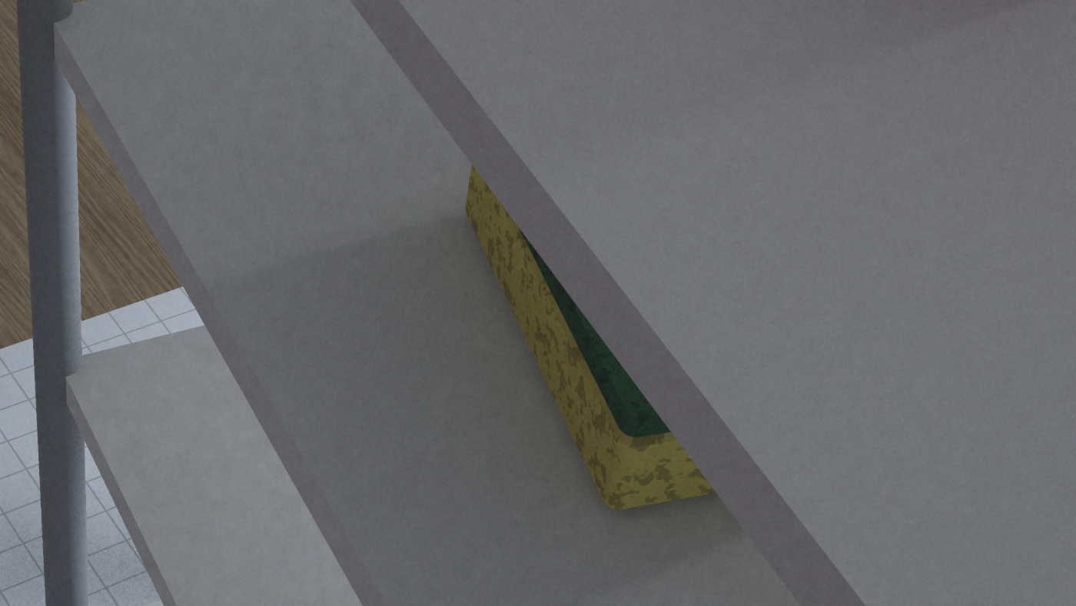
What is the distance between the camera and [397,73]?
0.555m

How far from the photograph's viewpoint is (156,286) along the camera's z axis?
1980 mm

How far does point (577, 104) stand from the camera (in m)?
0.326

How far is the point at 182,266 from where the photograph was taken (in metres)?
0.495

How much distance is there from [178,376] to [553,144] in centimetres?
35.4

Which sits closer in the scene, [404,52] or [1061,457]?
[1061,457]

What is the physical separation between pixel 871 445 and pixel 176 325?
828mm

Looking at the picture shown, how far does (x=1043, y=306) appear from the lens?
0.304 metres

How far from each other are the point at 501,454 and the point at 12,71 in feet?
6.097

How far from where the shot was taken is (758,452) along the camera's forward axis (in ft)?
0.896

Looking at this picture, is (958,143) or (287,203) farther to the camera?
(287,203)

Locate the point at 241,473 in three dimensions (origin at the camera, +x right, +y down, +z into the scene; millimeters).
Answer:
(-91, 52, 621)

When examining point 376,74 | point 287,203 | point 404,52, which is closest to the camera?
point 404,52

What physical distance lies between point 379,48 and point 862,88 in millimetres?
246

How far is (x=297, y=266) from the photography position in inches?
19.35

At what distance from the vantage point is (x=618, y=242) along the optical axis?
0.302 metres

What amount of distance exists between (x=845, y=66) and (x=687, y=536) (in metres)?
0.136

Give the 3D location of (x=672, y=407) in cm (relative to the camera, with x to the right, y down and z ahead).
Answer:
(1.9, 1.5, 28.9)

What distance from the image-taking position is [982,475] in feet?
0.904

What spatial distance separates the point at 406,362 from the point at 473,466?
0.115ft

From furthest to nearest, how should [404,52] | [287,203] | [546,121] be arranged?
[287,203]
[404,52]
[546,121]

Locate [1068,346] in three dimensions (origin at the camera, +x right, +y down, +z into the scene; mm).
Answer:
(78, 6, 298)
